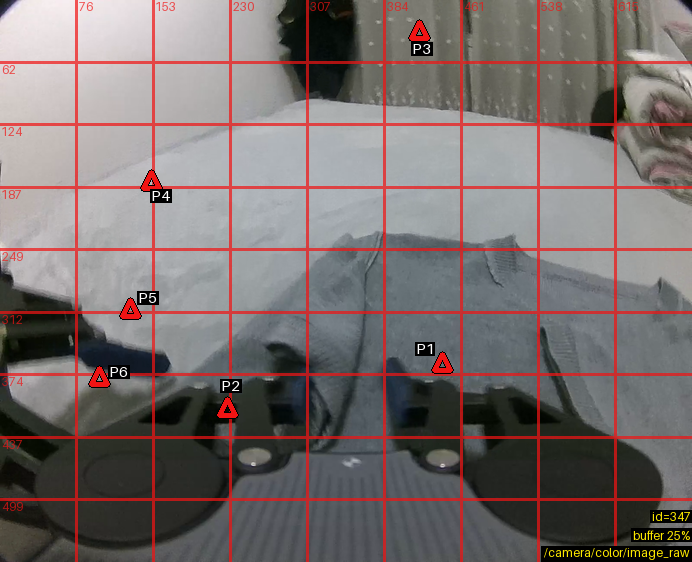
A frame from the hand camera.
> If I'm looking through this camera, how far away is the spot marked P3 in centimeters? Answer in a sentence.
The spot marked P3 sits about 167.2 cm away.
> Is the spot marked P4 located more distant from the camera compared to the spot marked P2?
yes
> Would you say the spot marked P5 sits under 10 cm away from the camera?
no
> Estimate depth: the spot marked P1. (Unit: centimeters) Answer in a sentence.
The spot marked P1 sits about 15.5 cm away.
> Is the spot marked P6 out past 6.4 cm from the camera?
yes
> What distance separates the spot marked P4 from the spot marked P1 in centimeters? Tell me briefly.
~67.0 cm
